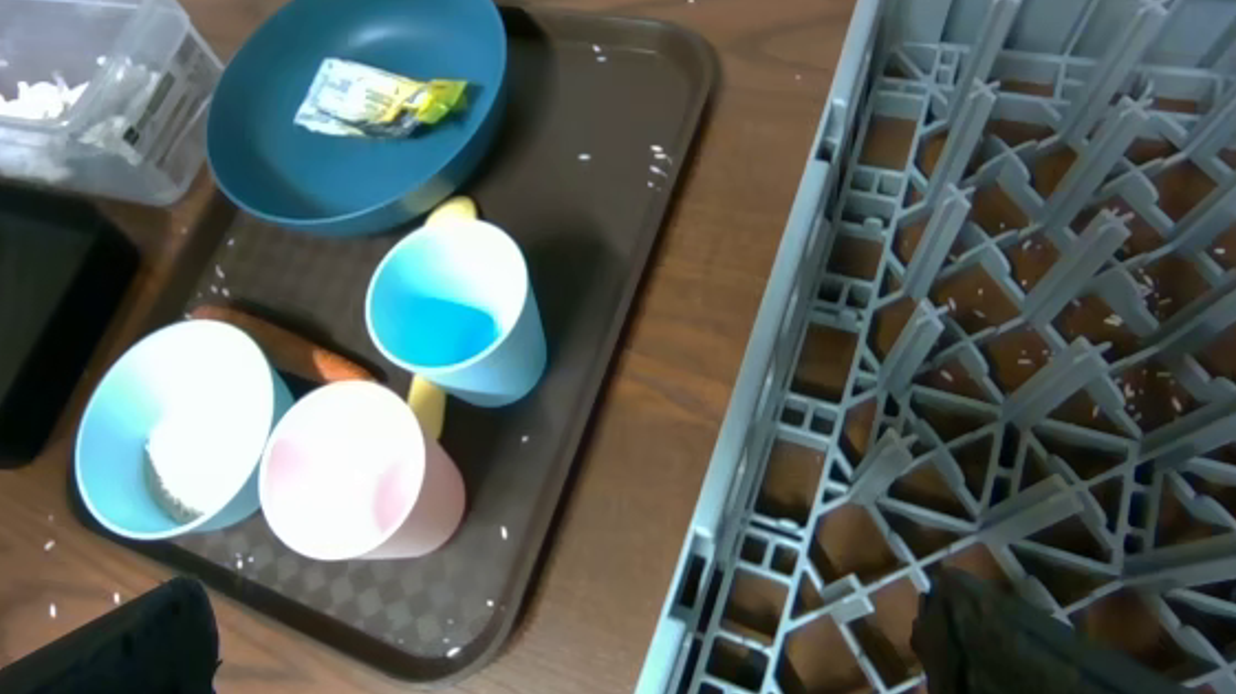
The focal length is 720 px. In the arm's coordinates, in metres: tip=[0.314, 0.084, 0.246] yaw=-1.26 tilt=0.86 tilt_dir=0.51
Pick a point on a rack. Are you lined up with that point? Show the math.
Rack: pixel (1001, 377)
Going straight down, the gripper lands at: (663, 663)
Gap right in the image: about 0.156 m
Gap up in the image: about 0.125 m
Image right, in the arm's axes = (cos(yaw), sin(yaw)) = (cos(-1.26), sin(-1.26)) = (0.306, -0.952)
Image up, in the arm's axes = (-sin(yaw), cos(yaw)) = (0.952, 0.306)
Move = gap right * image right + gap up * image up = 0.156 * (0.306, -0.952) + 0.125 * (0.952, 0.306) = (0.167, -0.110) m
Goal = tip + move = (0.314, 0.084) + (0.167, -0.110) = (0.481, -0.026) m
Length of the move = sqrt(0.167^2 + (-0.110)^2) = 0.200 m
Lined up (within 0.02 m)? 0.200 >= 0.02, so no
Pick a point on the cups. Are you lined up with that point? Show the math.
Cups: pixel (450, 311)
Going straight down, the gripper lands at: (663, 663)
Gap right in the image: about -0.104 m
Gap up in the image: about 0.170 m
Image right, in the arm's axes = (cos(yaw), sin(yaw)) = (cos(-1.26), sin(-1.26)) = (0.306, -0.952)
Image up, in the arm's axes = (-sin(yaw), cos(yaw)) = (0.952, 0.306)
Move = gap right * image right + gap up * image up = -0.104 * (0.306, -0.952) + 0.170 * (0.952, 0.306) = (0.130, 0.151) m
Goal = tip + move = (0.314, 0.084) + (0.130, 0.151) = (0.444, 0.235) m
Length of the move = sqrt(0.130^2 + 0.151^2) = 0.199 m
Lined up (within 0.02 m)? 0.199 >= 0.02, so no
